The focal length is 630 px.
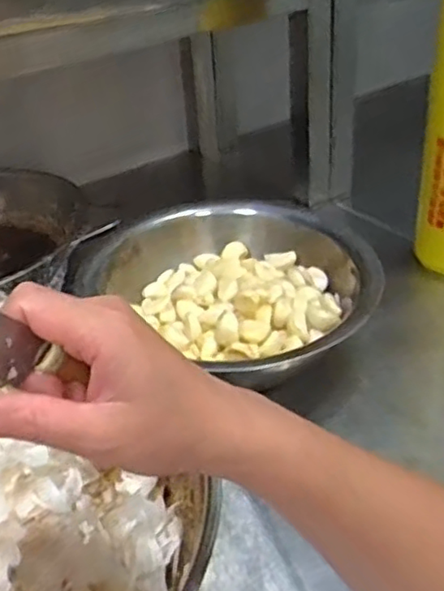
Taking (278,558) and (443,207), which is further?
(443,207)

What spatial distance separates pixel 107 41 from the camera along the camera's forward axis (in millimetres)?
1024

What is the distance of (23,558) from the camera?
0.406 metres

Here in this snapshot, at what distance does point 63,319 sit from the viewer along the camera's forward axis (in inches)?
10.97

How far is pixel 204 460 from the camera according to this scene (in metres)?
0.307

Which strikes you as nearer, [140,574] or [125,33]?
[140,574]

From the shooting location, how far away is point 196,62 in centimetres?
99.0

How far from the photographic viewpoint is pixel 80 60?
1.054 metres

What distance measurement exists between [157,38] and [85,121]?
214mm

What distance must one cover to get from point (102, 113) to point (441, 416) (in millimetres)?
789

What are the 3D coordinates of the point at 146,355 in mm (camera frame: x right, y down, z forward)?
(-34, 26, 291)

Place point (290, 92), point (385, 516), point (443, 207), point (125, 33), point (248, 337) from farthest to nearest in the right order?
point (125, 33)
point (290, 92)
point (443, 207)
point (248, 337)
point (385, 516)

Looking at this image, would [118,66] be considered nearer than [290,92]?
No

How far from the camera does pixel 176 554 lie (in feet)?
1.439

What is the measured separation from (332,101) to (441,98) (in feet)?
0.650

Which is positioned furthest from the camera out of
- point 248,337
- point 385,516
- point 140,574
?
point 248,337

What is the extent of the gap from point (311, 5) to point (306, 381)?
0.461 meters

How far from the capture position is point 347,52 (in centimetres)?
79.5

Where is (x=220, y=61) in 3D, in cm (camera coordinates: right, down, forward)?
(-0.2, -40.5, 105.3)

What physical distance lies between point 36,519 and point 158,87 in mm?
784

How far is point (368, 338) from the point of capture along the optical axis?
2.190ft

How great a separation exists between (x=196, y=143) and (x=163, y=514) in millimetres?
728

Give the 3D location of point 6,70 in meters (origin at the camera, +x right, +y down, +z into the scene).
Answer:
(-0.391, -0.405, 1.078)
